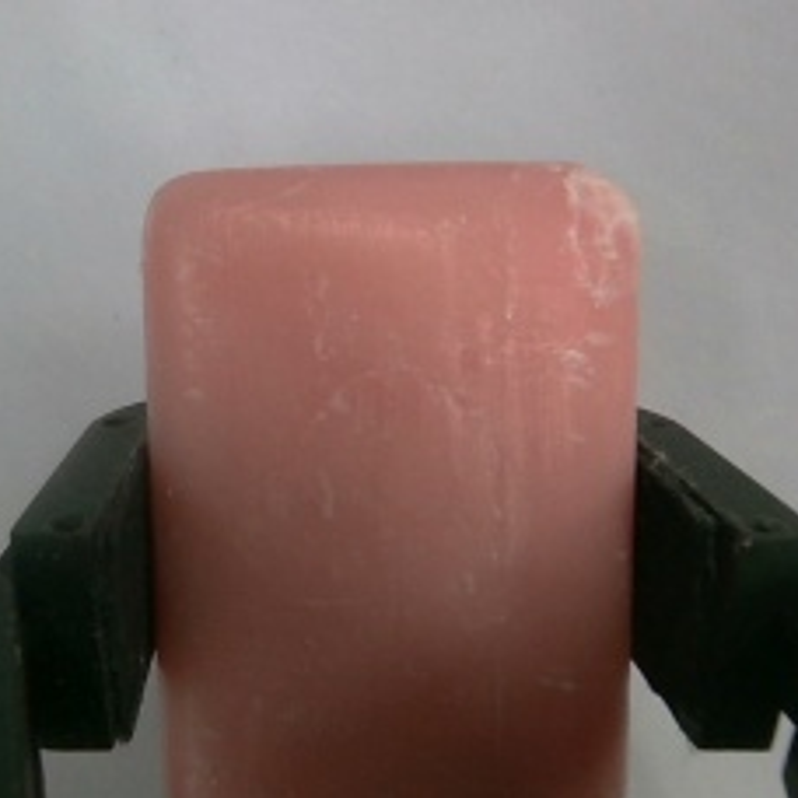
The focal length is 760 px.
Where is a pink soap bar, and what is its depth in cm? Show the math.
Position in the image: (393, 306)
Edge pixels: (155, 502), (631, 502)
Span in the image = 631 - 155 = 476 px
Actual span ≈ 5.0 cm
Distance = focal length · actual span / span in the image = 760 · 5.0 / 476 = 8.0 cm
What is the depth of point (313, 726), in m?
0.080
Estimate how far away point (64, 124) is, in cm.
12.6
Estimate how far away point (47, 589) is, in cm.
6.8
